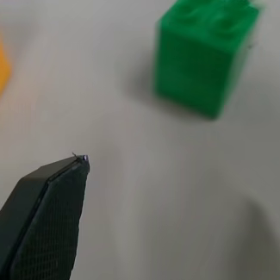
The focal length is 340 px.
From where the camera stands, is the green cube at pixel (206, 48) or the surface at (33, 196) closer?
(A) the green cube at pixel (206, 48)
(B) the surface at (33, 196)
B

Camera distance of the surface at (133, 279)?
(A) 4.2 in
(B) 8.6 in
A

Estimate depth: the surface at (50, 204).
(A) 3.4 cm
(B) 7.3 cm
B

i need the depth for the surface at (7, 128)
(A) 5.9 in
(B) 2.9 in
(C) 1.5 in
A

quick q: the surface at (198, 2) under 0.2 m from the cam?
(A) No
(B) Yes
B

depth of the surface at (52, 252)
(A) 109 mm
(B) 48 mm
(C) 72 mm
C

